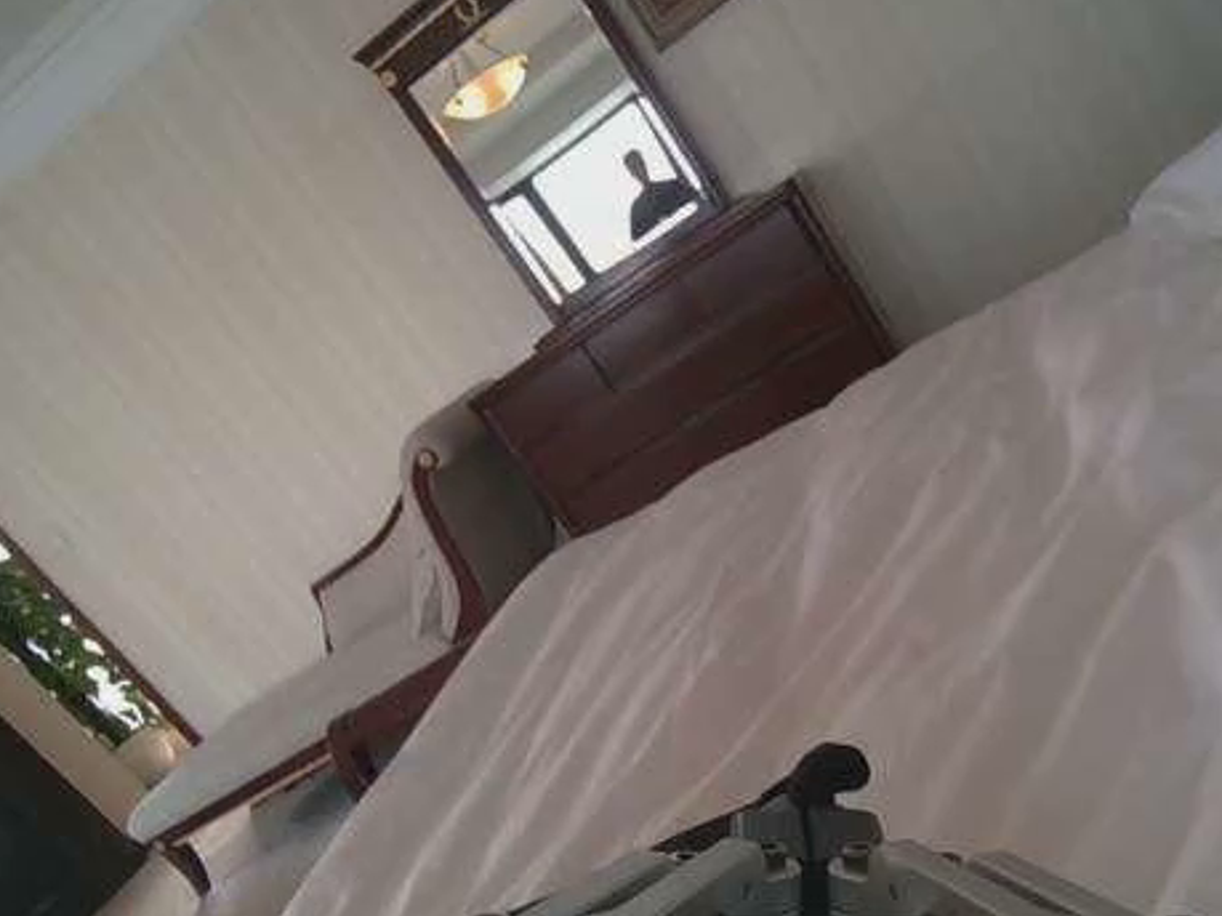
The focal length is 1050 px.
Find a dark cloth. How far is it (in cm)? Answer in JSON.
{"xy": [658, 201], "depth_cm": 325.9}
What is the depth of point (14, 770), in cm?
432.7
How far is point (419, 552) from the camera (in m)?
3.31
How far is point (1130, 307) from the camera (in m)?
1.01
